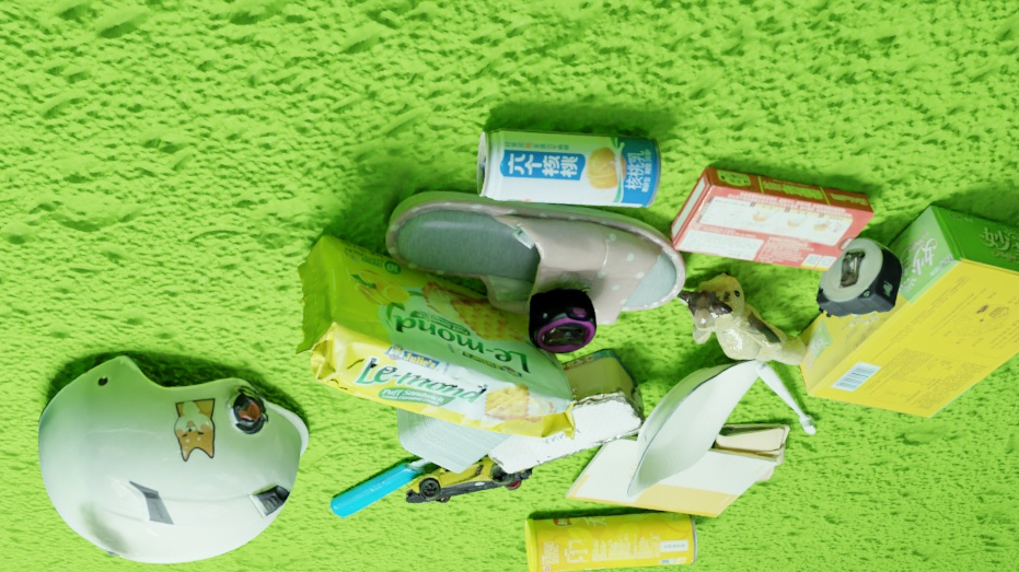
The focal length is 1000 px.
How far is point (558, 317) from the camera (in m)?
0.83
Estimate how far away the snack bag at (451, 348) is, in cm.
84.5
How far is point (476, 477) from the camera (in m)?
1.13
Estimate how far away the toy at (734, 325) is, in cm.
94.9
